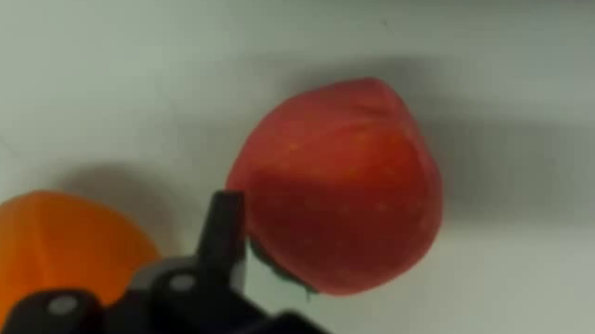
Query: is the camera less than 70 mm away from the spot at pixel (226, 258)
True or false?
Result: False.
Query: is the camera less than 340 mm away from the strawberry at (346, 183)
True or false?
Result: True.
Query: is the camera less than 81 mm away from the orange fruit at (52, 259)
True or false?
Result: False.
